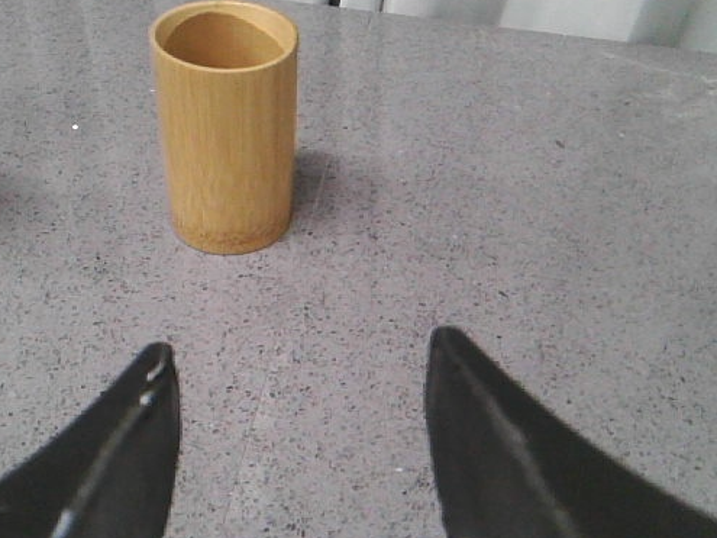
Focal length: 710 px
- the cup @ x=225, y=54 real width (cm): 7.4
- the cup @ x=225, y=54 length (cm): 14.8
